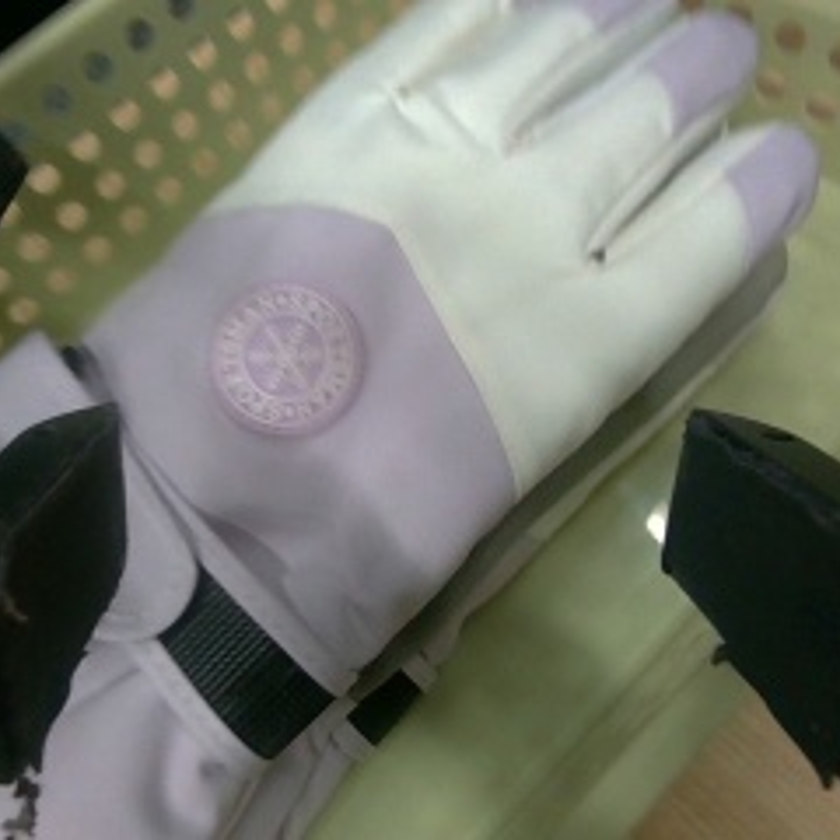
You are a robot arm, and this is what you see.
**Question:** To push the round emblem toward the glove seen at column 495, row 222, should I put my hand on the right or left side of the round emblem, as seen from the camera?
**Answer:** left

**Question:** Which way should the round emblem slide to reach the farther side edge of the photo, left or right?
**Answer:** right

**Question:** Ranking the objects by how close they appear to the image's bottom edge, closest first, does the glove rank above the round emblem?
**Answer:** no

